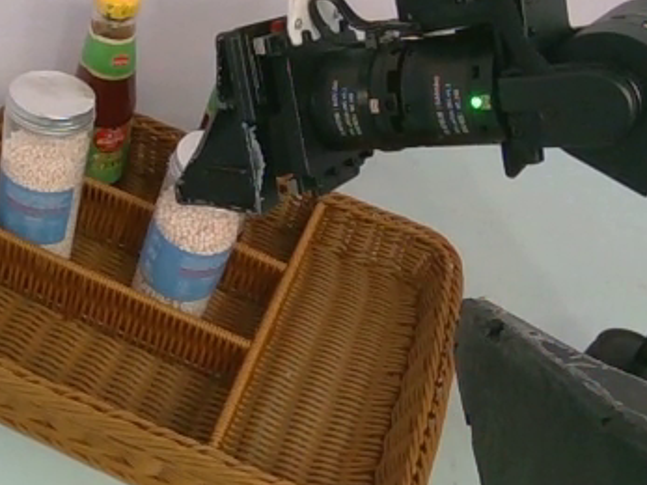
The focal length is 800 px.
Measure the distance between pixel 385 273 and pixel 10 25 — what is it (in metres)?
0.39

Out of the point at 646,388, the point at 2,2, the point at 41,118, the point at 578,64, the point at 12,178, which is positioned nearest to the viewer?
the point at 646,388

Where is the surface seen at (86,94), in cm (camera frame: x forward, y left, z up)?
(51.9, 15.9, 9.9)

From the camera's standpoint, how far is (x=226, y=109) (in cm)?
43.6

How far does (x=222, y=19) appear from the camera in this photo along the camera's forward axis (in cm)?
72.6

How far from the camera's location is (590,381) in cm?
10.7

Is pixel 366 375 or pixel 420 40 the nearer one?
pixel 420 40

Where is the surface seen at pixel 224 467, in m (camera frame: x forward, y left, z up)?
(0.459, 0.058, -0.129)

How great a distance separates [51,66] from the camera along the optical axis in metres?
0.70

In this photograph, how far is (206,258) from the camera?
1.755 feet

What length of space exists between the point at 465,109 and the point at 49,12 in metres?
0.43

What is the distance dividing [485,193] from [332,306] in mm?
275

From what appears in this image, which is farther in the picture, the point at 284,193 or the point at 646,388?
the point at 284,193

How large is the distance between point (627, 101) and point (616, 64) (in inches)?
0.69

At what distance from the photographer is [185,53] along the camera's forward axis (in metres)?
0.73

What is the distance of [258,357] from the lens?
544 millimetres

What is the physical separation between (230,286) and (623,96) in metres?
0.35

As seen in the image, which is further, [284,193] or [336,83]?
[284,193]

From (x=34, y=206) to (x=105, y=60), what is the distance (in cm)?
12.1

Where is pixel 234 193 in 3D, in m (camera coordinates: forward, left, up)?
(0.453, 0.052, 0.028)

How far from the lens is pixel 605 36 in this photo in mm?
350

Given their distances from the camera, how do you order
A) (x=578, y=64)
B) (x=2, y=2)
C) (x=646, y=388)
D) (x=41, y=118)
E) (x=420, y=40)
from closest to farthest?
(x=646, y=388), (x=578, y=64), (x=420, y=40), (x=41, y=118), (x=2, y=2)

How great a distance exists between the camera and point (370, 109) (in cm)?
40.8
